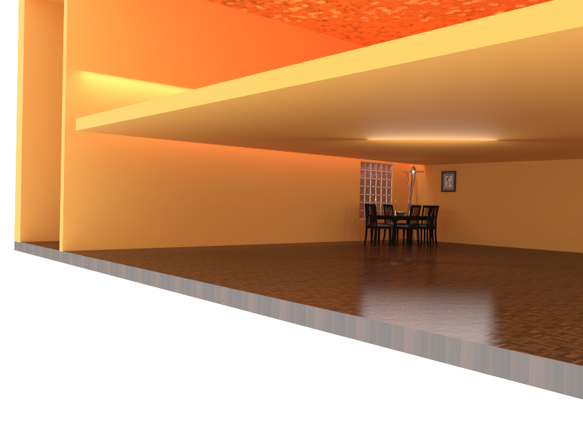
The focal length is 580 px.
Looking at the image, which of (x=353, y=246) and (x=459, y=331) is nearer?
(x=459, y=331)

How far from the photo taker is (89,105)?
8638mm

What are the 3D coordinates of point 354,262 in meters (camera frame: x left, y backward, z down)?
(-0.85, -7.88, 0.59)

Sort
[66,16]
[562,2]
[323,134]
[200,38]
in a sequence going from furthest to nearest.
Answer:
[200,38], [66,16], [323,134], [562,2]

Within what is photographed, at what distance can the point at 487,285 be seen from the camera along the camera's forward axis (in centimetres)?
595

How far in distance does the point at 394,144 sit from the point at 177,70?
3740 millimetres

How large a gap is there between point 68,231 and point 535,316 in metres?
6.59

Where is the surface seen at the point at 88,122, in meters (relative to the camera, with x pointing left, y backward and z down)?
(2.70, -7.75, -1.27)

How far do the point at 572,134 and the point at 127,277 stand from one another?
5.66 m

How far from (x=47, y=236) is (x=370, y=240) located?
647 centimetres

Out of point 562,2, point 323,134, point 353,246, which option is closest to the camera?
point 562,2

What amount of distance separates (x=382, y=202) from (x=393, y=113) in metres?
7.31

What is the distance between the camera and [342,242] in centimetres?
1202

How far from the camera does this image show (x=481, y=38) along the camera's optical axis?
3.38 m

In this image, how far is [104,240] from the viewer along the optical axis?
29.1 ft

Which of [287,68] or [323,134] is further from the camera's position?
[323,134]

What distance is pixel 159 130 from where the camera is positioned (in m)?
7.80

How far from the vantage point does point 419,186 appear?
13435mm

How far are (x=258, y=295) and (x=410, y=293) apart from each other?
54.0 inches

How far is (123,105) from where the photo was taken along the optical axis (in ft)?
29.5

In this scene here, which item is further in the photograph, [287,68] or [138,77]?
[138,77]

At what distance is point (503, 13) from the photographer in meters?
3.28

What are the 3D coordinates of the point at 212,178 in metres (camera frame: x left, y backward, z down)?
(1.36, -10.10, -0.70)
